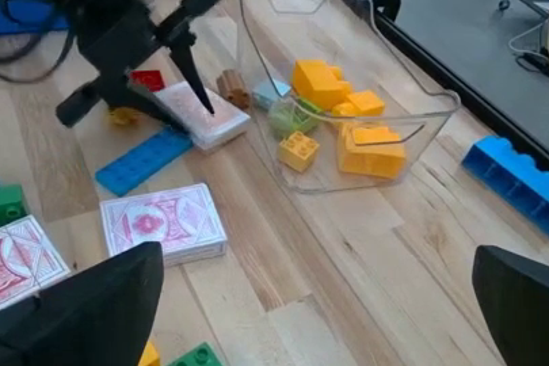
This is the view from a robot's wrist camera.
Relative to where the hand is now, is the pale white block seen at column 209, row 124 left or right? Pretty sure it's left.
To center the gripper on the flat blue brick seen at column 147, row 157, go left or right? Left, that's it.
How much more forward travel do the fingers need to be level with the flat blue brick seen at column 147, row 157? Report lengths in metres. Roughly 0.310 metres.
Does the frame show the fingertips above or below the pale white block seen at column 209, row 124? The fingertips appear below the pale white block seen at column 209, row 124 in the frame.
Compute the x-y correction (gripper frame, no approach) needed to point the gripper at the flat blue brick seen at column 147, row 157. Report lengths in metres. Move 0.139 metres left and 0.068 metres down.
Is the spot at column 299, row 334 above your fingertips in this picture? No.
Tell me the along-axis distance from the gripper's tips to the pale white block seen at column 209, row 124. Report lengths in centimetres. Roughly 35.8 centimetres.
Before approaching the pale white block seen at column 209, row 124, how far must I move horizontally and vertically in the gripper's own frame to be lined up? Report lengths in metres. Move 0.085 metres left and 0.046 metres down.
